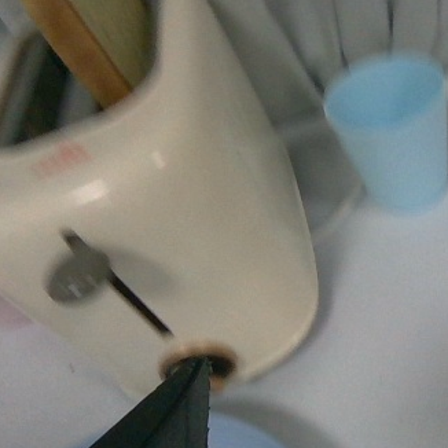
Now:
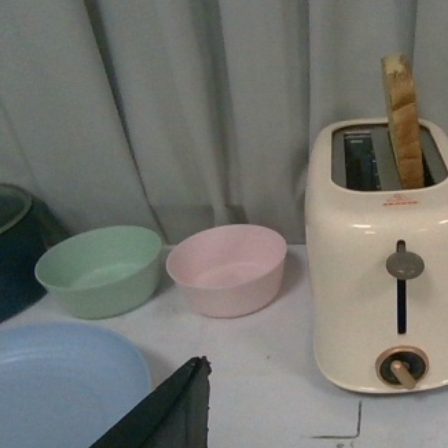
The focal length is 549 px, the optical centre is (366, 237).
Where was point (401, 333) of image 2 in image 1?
[165, 333]
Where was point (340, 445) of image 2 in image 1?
out of view
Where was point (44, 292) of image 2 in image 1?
out of view
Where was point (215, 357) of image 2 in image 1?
[8, 386]
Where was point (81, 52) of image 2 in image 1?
out of view
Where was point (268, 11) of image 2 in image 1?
out of view
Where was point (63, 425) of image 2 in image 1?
out of view
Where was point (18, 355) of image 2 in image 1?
out of view
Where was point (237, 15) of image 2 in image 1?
out of view
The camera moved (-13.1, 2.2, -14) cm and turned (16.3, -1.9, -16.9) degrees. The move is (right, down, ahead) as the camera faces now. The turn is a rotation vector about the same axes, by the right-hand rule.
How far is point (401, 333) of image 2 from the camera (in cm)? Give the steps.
In image 1: (165, 333)
Lens distortion: small
Without the rotation = (165, 333) rotated by (-16.3, 1.9, 16.9) degrees = (126, 435)
Disparity in x = 126 - 401 = -275 px
Pixels from centre = 126 - 366 = -240 px
Depth = (focal length * move right - pixels from centre * move ahead) / disparity = (549 * (-13.1) - (-240) * (-14)) / (-275) = (-7191.9 - 3360) / (-275) = -10551.9 / (-275) = 38.4 cm
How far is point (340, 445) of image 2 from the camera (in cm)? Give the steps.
In image 1: out of view, so can't triangulate
Depth by eye: about 39.1 cm
